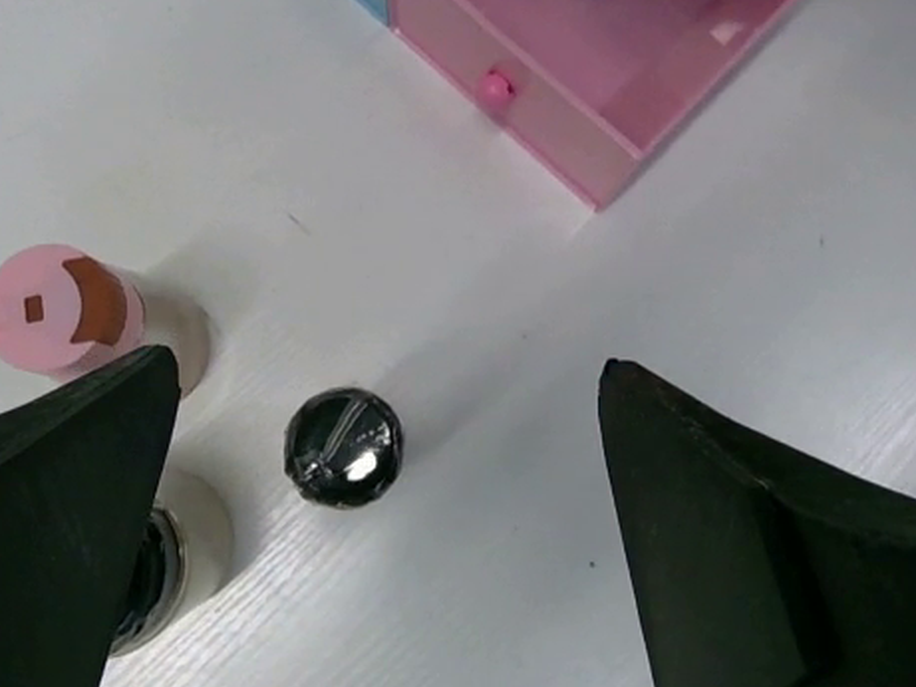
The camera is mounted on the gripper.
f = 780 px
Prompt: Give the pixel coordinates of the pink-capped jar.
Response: (60, 308)

